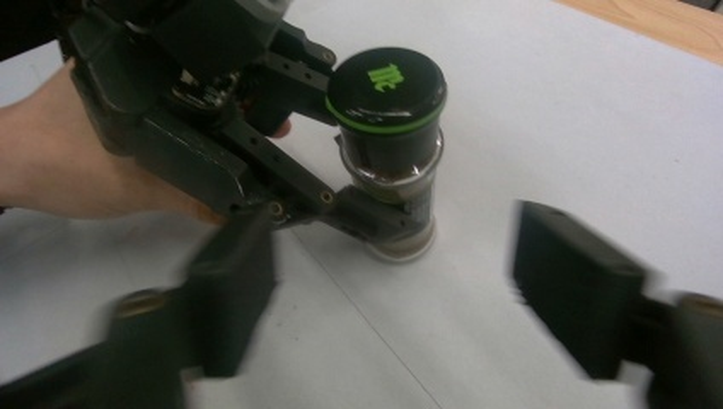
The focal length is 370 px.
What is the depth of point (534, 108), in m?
0.25
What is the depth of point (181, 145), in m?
0.11
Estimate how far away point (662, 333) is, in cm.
6.1
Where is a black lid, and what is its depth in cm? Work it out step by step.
Location: (387, 87)
Edge pixels: (328, 91), (445, 91)
Apparent size = 445 - 328 = 117 px
Real size ≈ 3.9 cm
Distance = focal length * real size / apparent size = 370 * 3.9 / 117 = 12.3 cm
